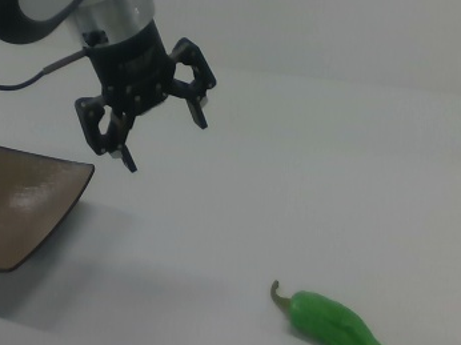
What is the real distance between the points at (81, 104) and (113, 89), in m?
0.04
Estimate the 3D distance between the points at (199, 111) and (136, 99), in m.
0.09
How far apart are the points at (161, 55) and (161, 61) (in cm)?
0.7
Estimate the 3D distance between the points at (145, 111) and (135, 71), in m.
0.07
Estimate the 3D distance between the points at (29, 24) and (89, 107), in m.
0.17
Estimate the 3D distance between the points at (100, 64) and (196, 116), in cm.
15.0
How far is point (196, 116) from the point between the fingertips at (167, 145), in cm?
4.6
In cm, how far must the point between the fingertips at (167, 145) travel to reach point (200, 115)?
5.1
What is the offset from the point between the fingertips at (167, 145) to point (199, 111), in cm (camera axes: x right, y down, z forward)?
3.4, -3.8, -1.4
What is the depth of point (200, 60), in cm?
84.9
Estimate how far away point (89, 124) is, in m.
0.82
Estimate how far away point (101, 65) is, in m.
0.79
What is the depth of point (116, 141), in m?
0.84
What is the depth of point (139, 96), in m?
0.82
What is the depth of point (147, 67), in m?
0.79
